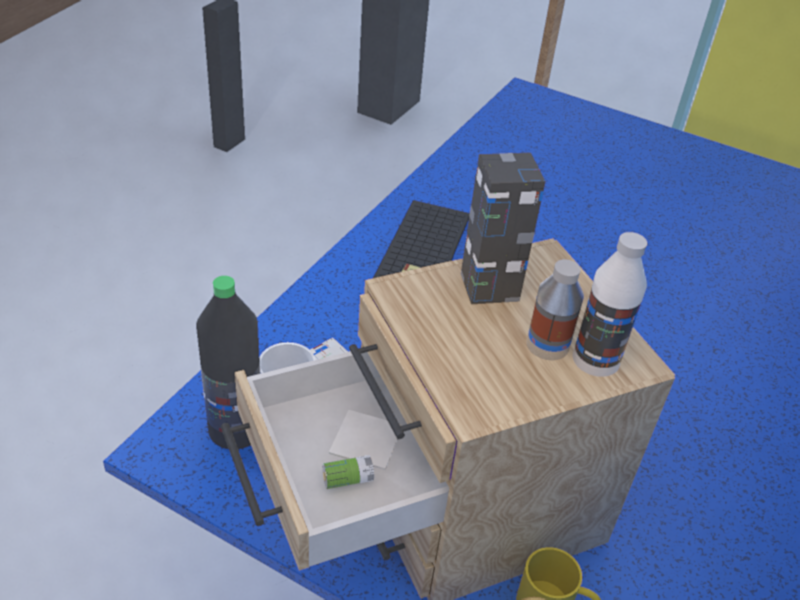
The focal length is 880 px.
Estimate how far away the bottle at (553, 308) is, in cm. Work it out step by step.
Physical size: about 5.1 cm
Opposite edges: (535, 303), (578, 315)
Apparent size = sqrt((578 - 535)^2 + (315 - 303)^2) = 45 px
Distance = focal length * physical size / apparent size = 880 * 5.1 / 45 = 99.7 cm
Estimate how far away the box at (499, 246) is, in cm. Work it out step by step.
Physical size: about 19.9 cm
Opposite edges: (491, 302), (514, 153)
Apparent size = sqrt((514 - 491)^2 + (302 - 153)^2) = 151 px
Distance = focal length * physical size / apparent size = 880 * 19.9 / 151 = 116.0 cm
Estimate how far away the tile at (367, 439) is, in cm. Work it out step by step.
Physical size: about 7.7 cm
Opposite edges: (338, 431), (393, 447)
Apparent size = sqrt((393 - 338)^2 + (447 - 431)^2) = 57 px
Distance = focal length * physical size / apparent size = 880 * 7.7 / 57 = 118.9 cm
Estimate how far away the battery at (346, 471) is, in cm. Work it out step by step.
Physical size: about 6.3 cm
Opposite edges: (323, 476), (372, 467)
Apparent size = sqrt((372 - 323)^2 + (476 - 467)^2) = 50 px
Distance = focal length * physical size / apparent size = 880 * 6.3 / 50 = 110.9 cm
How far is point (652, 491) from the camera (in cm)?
138.3
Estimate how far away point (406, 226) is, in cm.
183.1
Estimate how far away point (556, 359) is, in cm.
107.9
